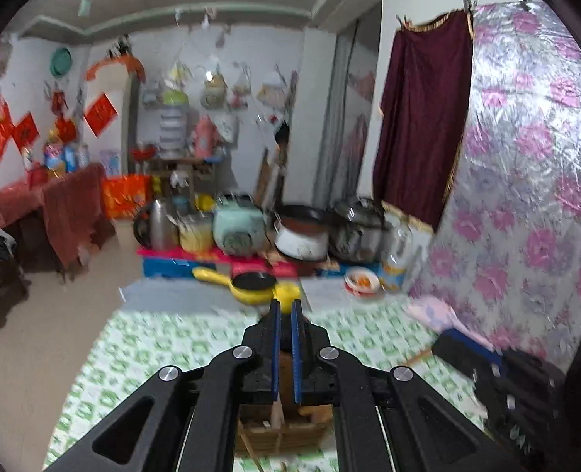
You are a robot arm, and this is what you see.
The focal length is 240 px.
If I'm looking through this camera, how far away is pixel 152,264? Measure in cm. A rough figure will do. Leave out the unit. 88
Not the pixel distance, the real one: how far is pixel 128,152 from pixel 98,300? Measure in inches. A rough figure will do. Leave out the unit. 59
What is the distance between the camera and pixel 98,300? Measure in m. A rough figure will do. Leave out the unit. 1.11
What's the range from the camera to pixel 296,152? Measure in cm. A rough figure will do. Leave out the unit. 218
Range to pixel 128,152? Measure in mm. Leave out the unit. 1844
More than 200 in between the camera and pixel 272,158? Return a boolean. False
